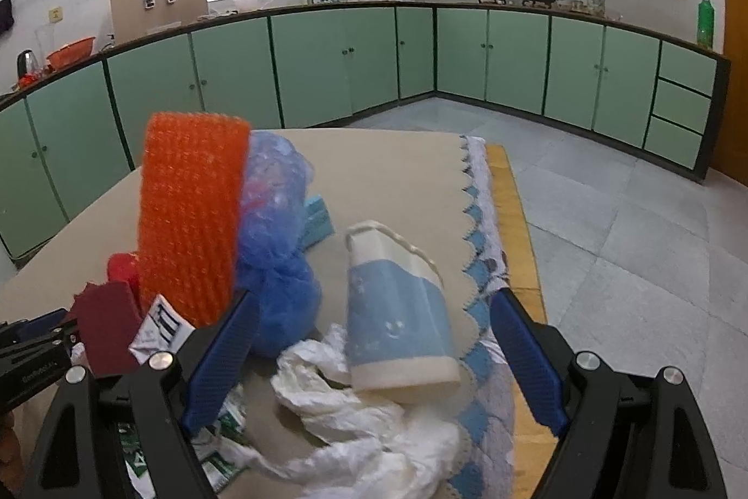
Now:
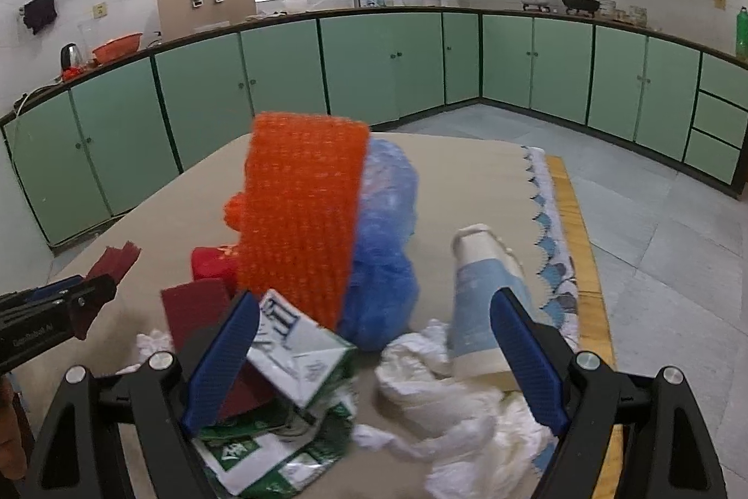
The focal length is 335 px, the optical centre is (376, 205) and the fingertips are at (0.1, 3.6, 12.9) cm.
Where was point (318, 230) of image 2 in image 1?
[199, 232]
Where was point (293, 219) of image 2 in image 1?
[178, 221]
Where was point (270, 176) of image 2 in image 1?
[158, 179]
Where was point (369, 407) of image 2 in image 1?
[271, 416]
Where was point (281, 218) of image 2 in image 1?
[168, 221]
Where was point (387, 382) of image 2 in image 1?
[280, 393]
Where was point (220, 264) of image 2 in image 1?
[131, 270]
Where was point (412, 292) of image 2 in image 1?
[313, 296]
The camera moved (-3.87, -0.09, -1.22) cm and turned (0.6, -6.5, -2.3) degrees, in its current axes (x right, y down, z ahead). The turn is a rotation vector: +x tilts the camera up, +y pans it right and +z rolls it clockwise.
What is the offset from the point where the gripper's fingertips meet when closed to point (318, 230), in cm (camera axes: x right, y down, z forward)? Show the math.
Same point in image 1: (199, 232)
Lens distortion: too large to triangulate
Depth ~ 15.9 cm
Right of the camera = (x - centre x) * depth / focal length = (318 - 376) * 15.9 / 335 = -2.8 cm
Down from the camera = (y - centre y) * depth / focal length = (230 - 205) * 15.9 / 335 = 1.2 cm
From the fingertips = (right, down, depth) - fingertips = (-2.8, 1.2, 15.9) - (0.1, 3.6, 12.9) = (-2.9, -2.4, 3.0) cm
Would closing now pinch that exact spot? no
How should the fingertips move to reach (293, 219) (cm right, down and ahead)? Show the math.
Same point in image 1: (178, 221)
Lens distortion: too large to triangulate
Depth ~ 16.2 cm
Right of the camera = (x - centre x) * depth / focal length = (293 - 376) * 16.2 / 335 = -4.0 cm
Down from the camera = (y - centre y) * depth / focal length = (219 - 205) * 16.2 / 335 = 0.7 cm
From the fingertips = (right, down, depth) - fingertips = (-4.0, 0.7, 16.2) - (0.1, 3.6, 12.9) = (-4.1, -2.9, 3.3) cm
Would closing now pinch that exact spot? no
